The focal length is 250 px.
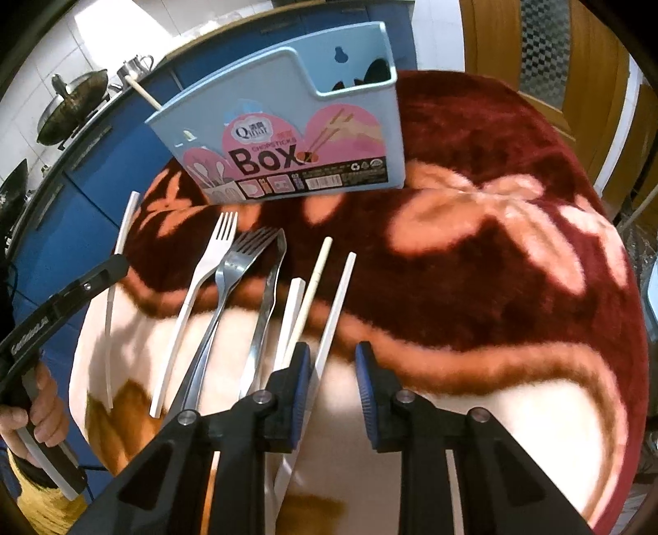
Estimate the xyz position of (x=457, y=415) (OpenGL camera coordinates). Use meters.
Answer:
(0.044, -0.044, -0.070)

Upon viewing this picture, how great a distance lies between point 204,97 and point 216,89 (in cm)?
1.2

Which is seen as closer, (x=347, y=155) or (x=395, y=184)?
(x=347, y=155)

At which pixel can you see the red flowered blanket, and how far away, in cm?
(472, 255), 12.9 cm

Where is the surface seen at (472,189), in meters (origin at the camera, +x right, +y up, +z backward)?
(0.118, 0.079, -0.173)

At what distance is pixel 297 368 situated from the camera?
9.7 cm

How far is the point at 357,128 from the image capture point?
13.4 centimetres

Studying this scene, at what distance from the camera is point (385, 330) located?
0.407 ft

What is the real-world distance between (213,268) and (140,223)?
19.7 centimetres

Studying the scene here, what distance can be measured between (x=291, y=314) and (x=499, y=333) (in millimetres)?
112

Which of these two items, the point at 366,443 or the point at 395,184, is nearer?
the point at 366,443

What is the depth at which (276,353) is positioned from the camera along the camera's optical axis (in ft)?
0.43

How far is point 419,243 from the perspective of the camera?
142 mm

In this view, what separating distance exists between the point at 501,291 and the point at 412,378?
69 millimetres

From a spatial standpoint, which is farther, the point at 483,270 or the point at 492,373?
the point at 483,270

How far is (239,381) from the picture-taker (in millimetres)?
131

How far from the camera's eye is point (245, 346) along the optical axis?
14.0cm

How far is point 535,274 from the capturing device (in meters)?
0.11
